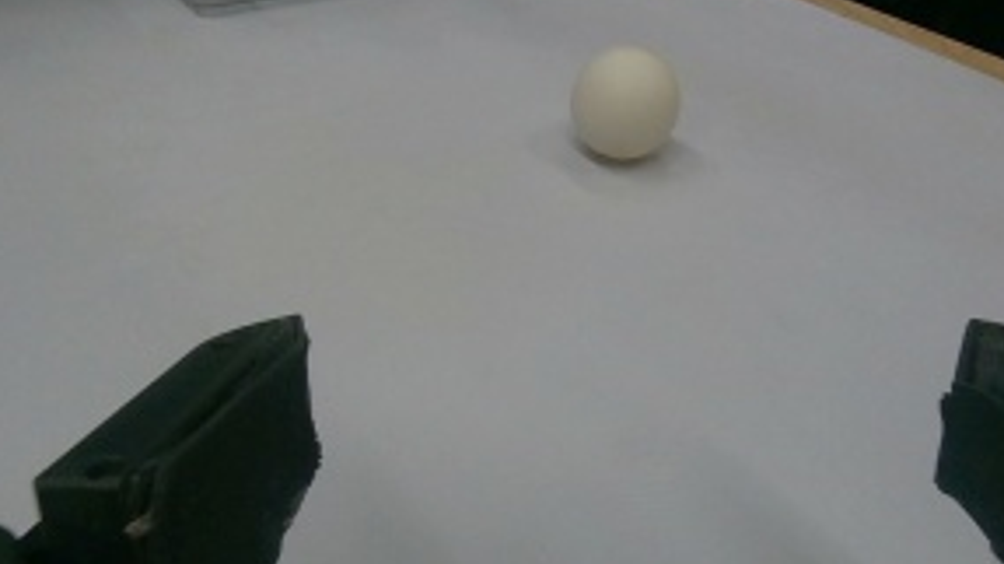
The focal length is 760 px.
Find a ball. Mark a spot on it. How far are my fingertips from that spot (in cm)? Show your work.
Where the fingertips would meet: pixel (608, 359), depth ≈ 11.2 cm
Ball: pixel (624, 103), depth ≈ 26.0 cm
Ahead = object depth - fingertip depth = 26.0 - 11.2 = 14.8 cm
Right of the fingertips ≈ 1.7 cm
Down from the fingertips ≈ -7.9 cm
Total distance = √(ahead² + right² + down²) = √(14.8² + 1.7² + (-7.9)²) = 16.9 cm
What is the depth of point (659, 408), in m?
0.193
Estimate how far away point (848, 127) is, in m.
0.325
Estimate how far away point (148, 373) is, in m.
0.186
